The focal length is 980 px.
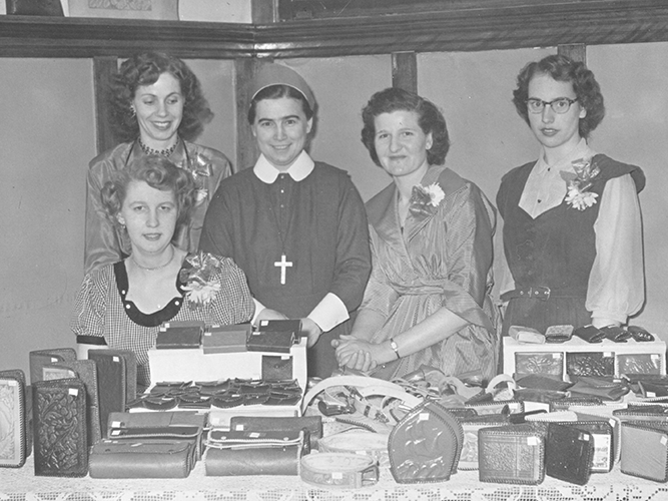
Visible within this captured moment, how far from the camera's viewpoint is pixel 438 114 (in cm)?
395

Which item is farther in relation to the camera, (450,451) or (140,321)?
(140,321)

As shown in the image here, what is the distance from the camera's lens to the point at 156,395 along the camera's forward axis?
2.77 m

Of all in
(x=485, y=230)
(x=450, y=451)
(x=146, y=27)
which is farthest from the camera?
(x=146, y=27)

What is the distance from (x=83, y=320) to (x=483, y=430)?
160cm

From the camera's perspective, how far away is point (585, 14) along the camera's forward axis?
4339 millimetres

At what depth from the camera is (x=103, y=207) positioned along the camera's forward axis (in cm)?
375

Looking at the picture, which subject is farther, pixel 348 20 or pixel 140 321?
pixel 348 20

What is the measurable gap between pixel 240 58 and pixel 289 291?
4.92 feet

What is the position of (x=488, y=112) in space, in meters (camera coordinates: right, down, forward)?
(0.73, -0.65, 4.62)

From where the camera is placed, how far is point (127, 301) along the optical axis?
3.41 metres

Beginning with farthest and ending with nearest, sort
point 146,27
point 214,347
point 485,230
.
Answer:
point 146,27 → point 485,230 → point 214,347

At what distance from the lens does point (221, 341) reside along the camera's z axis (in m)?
2.95

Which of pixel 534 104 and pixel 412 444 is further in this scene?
pixel 534 104

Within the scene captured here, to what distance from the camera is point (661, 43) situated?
4.34 meters

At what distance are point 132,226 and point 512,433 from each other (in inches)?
64.9

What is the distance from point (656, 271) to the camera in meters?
4.48

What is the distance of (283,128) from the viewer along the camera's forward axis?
389cm

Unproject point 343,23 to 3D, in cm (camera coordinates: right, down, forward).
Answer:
(4, -110, 471)

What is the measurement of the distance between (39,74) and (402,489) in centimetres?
293

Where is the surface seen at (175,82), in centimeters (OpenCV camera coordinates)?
(-67, -72, 417)

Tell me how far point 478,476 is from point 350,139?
266 centimetres

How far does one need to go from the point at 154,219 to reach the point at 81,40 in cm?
150
